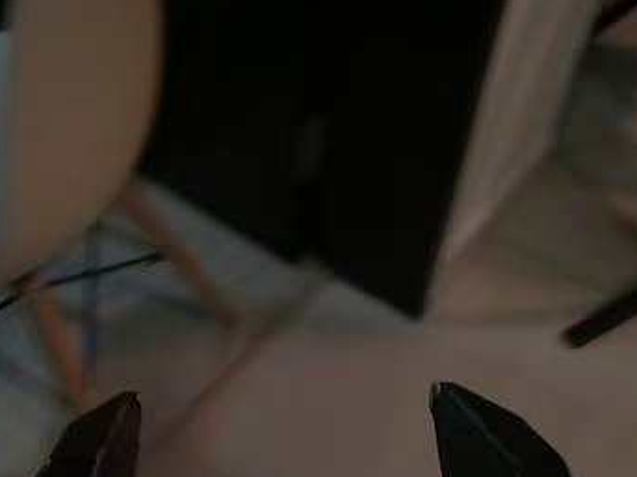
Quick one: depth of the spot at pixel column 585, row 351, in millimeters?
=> 1010 mm.
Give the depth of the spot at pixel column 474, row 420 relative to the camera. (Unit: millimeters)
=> 97 mm.
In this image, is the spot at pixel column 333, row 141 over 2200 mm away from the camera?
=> No.
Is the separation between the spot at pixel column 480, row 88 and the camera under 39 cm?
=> No.
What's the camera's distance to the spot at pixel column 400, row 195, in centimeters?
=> 89.0 cm.
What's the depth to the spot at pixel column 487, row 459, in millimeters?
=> 91 mm.
